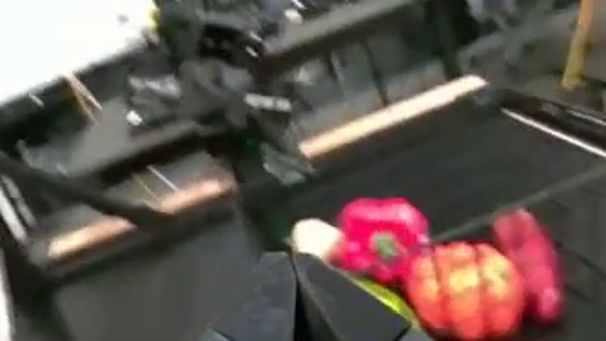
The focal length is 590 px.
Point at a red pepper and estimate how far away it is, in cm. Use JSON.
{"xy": [383, 227], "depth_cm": 47.6}
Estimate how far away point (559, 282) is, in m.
0.45
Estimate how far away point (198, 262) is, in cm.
74.9
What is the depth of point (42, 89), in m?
3.40
